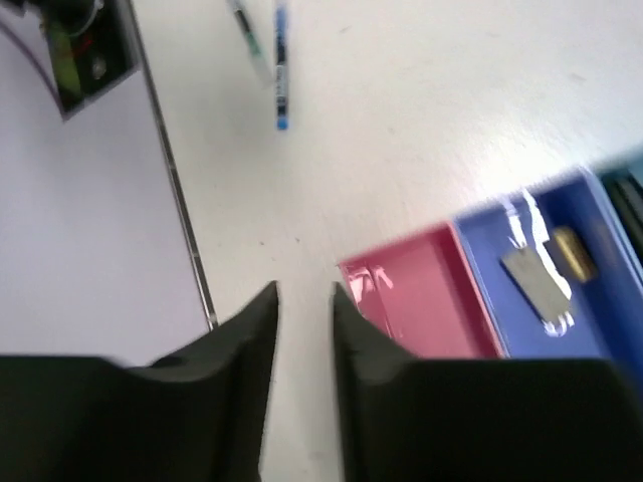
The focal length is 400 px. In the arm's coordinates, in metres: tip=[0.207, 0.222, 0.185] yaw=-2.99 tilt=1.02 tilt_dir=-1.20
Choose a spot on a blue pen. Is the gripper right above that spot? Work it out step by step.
Blue pen: pixel (279, 19)
Going straight down, the gripper lands at: (387, 288)
Gap right in the picture ≈ -0.094 m
Gap up in the picture ≈ 0.243 m
Picture right, in the arm's axes = (cos(yaw), sin(yaw)) = (cos(-2.99), sin(-2.99)) = (-0.989, -0.151)
Picture up, in the arm's axes = (-sin(yaw), cos(yaw)) = (0.151, -0.989)
Move = gap right × picture right + gap up × picture up = -0.094 × (-0.989, -0.151) + 0.243 × (0.151, -0.989) = (0.130, -0.226) m
Target = tip + move = (0.207, 0.222) + (0.130, -0.226) = (0.337, -0.004) m
Length of the move = √(0.130² + (-0.226)²) = 0.261 m
Lined up (within 0.02 m)? 0.261 ≥ 0.02, so no
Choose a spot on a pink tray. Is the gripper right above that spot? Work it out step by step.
Pink tray: pixel (414, 286)
Going straight down, the gripper lands at: (387, 288)
Gap right in the picture ≈ 0.021 m
Gap up in the picture ≈ 0.002 m
Picture right, in the arm's axes = (cos(yaw), sin(yaw)) = (cos(-2.99), sin(-2.99)) = (-0.989, -0.151)
Picture up, in the arm's axes = (-sin(yaw), cos(yaw)) = (0.151, -0.989)
Move = gap right × picture right + gap up × picture up = 0.021 × (-0.989, -0.151) + 0.002 × (0.151, -0.989) = (-0.020, -0.005) m
Target = tip + move = (0.207, 0.222) + (-0.020, -0.005) = (0.187, 0.217) m
Length of the move = √((-0.020)² + (-0.005)²) = 0.021 m
Lined up (within 0.02 m)? 0.021 ≥ 0.02, so no
